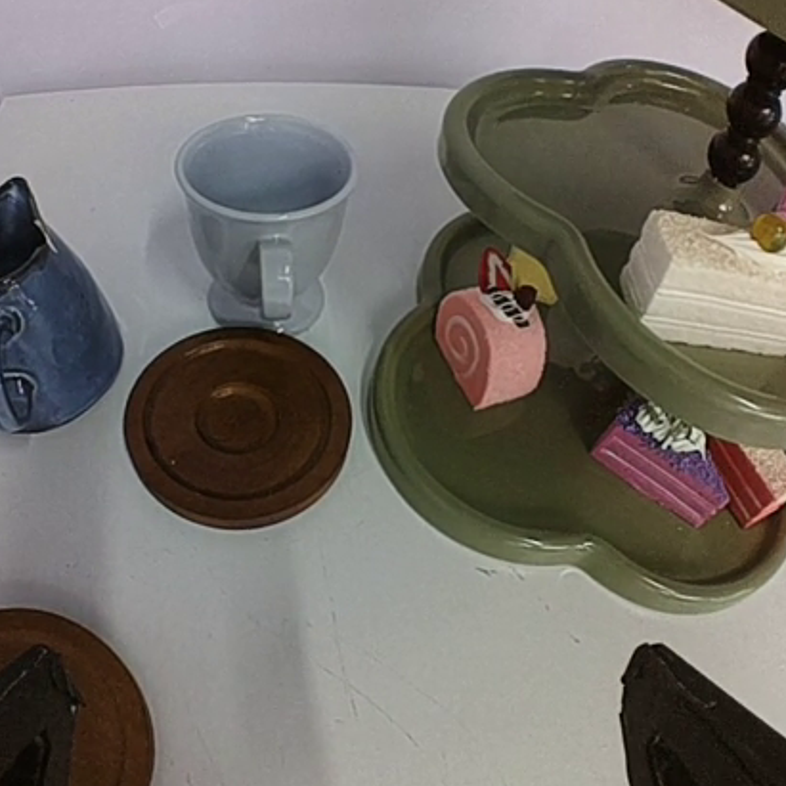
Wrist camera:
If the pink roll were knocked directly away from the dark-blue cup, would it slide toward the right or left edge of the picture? right
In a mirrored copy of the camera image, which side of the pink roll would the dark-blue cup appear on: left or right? right
